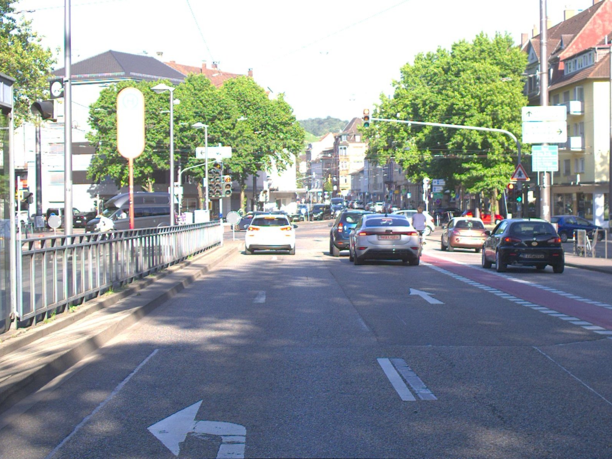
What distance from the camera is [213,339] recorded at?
15893 millimetres

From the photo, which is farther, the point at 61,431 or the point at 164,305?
the point at 164,305

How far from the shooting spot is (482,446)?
8.67m

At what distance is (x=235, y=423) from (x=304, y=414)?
64 cm

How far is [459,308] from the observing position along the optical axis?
70.8ft

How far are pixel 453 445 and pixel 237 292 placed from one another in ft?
55.7

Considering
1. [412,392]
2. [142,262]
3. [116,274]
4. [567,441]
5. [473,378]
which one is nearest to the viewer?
[567,441]

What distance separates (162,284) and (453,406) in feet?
50.9

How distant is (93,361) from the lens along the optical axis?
1352 centimetres

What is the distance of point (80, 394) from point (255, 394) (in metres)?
1.48

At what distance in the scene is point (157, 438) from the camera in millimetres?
8844

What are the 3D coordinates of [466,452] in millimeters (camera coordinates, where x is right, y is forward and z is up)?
(1039, 8525, -1441)

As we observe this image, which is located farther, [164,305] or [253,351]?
[164,305]

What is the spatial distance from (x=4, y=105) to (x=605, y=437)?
696 centimetres

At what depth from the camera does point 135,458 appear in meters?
8.21

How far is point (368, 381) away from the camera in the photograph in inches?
471

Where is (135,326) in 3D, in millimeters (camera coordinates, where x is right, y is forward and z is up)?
(-2237, 17227, -1268)

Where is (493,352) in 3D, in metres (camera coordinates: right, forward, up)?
(2.10, 14.64, -1.37)

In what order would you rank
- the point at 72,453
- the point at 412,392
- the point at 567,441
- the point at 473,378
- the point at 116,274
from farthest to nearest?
the point at 116,274 → the point at 473,378 → the point at 412,392 → the point at 567,441 → the point at 72,453

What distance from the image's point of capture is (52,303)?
50.2 feet

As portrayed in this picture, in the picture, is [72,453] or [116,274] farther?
[116,274]

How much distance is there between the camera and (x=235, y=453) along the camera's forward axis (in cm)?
837

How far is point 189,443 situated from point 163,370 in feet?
13.5
